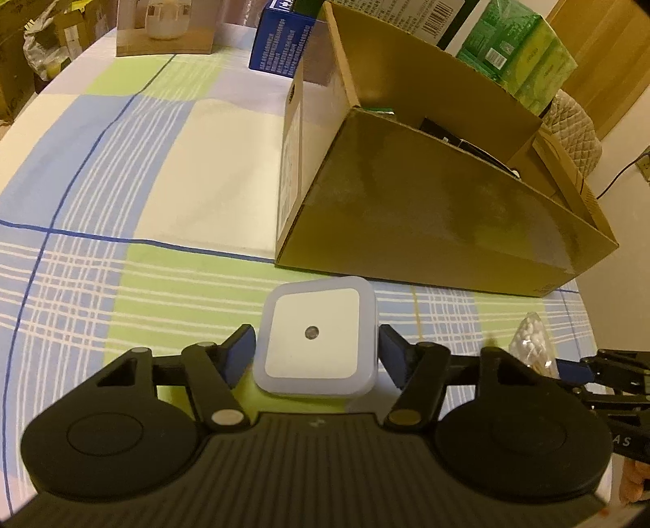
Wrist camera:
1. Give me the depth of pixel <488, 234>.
~17.2 centimeters
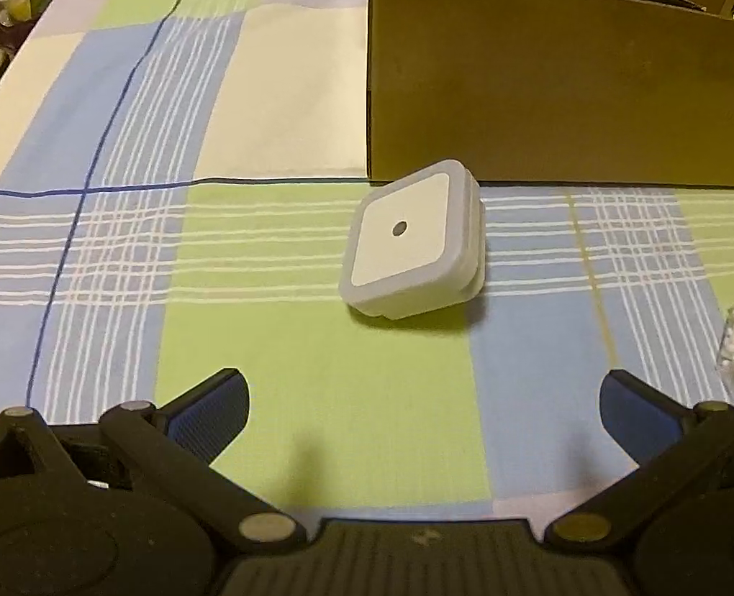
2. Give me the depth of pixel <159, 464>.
~7.9 centimeters
